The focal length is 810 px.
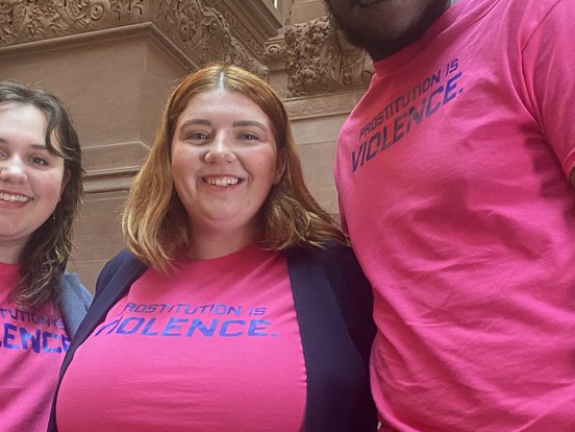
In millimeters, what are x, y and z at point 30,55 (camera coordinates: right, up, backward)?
(-1217, 756, -3812)

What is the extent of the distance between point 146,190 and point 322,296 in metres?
0.52

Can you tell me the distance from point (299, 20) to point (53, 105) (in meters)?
4.69

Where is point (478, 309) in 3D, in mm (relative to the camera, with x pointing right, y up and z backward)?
(282, -139, -1211)

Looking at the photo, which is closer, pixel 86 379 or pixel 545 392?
pixel 545 392

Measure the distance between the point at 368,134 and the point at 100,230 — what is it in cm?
198

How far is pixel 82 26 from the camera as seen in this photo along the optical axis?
3619mm

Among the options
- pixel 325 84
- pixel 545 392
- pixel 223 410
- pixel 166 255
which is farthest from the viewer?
pixel 325 84

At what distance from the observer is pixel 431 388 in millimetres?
1223

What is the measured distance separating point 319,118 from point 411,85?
185 inches

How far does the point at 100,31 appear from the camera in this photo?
141 inches

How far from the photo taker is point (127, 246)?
72.9 inches

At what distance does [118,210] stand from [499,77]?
224cm

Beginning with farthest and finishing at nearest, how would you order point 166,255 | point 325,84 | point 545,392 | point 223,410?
point 325,84 > point 166,255 > point 223,410 > point 545,392

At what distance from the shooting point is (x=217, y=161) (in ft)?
5.58

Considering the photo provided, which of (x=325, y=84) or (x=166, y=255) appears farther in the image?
(x=325, y=84)

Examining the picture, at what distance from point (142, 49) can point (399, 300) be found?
98.3 inches

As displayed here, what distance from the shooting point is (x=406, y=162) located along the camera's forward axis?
140cm

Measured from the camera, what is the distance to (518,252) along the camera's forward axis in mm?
1216

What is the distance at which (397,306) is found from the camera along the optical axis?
4.36ft

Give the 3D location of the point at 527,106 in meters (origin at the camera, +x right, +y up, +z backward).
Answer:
(0.37, 0.17, -1.28)

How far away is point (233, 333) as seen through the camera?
153 cm
